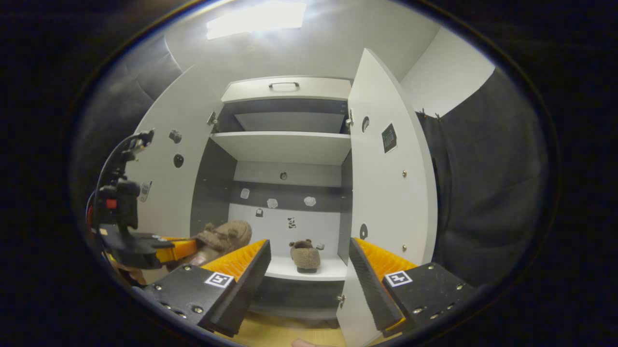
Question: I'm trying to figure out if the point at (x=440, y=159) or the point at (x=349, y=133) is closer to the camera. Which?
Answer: The point at (x=349, y=133).

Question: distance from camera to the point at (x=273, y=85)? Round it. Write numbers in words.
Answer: Twenty inches.

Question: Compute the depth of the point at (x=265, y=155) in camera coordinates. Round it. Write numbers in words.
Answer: Twenty-five inches.

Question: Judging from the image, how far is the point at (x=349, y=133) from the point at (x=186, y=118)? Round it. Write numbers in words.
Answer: Twenty inches.

